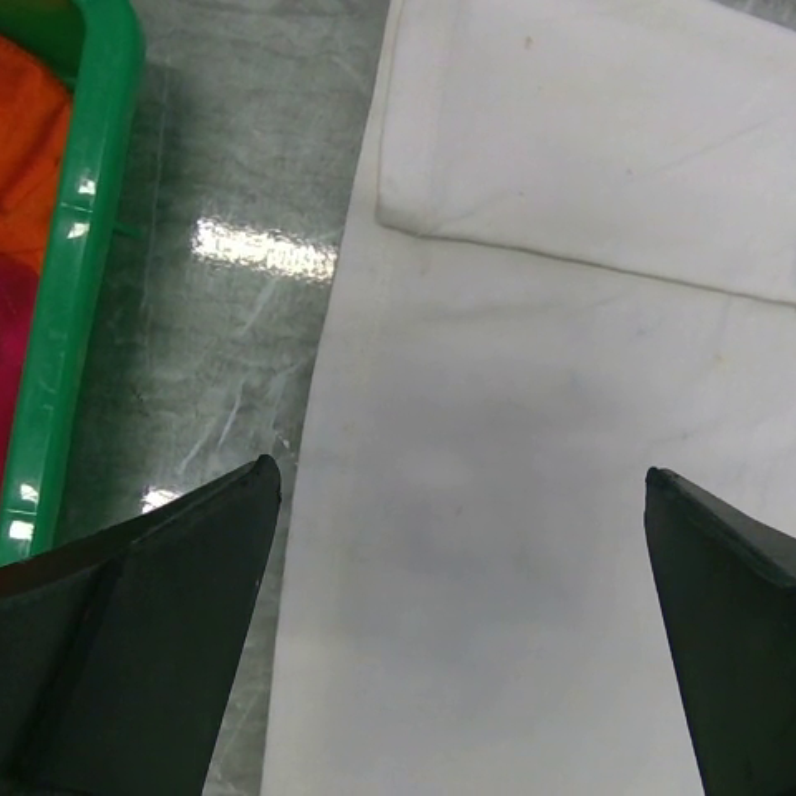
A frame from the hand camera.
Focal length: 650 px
Quick one: left or right to back the gripper off from the cloth at pixel (x=14, y=116)?
a: left
b: right
b: right
Holding the camera still, in which sideways direction must the green crate at pixel (x=87, y=40) be moved to be centred in the image?
a: right
b: left
a: right
